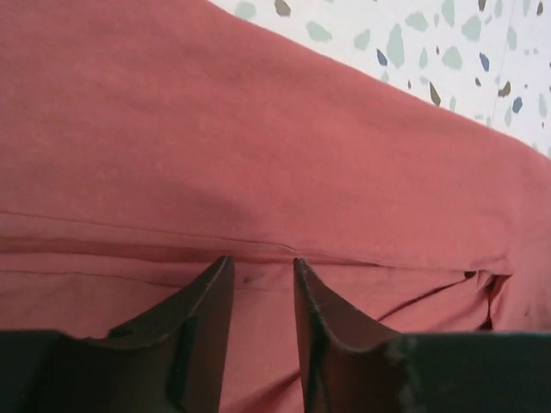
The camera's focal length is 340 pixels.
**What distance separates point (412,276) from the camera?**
0.240 m

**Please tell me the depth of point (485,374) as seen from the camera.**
0.031 m

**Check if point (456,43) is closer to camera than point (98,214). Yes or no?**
no

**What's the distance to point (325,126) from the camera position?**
0.195 m

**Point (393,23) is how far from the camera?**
0.213 m

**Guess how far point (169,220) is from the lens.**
0.157 m

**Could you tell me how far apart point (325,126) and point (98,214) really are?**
0.127 m

